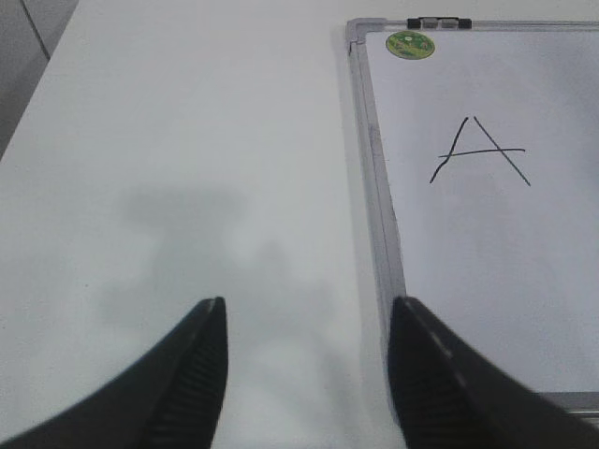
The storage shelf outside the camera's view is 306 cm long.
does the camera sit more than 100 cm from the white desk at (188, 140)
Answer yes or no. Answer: No.
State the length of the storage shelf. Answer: The storage shelf is 306 cm long.
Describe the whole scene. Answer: A whiteboard with a grey frame lies on a glossy white surface, with a black letter drawn on it and a green oval near its top edge. Two dark gripper fingers reach in from the bottom of the view, and the left part of the white surface is empty.
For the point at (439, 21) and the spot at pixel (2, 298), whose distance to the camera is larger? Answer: The point at (439, 21).
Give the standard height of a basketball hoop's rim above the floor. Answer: 10 feet, about 3.05 m.
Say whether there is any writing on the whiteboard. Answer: Yes, there is.
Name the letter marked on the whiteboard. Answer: A capital A.
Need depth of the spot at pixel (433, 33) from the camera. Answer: 57.7 cm.
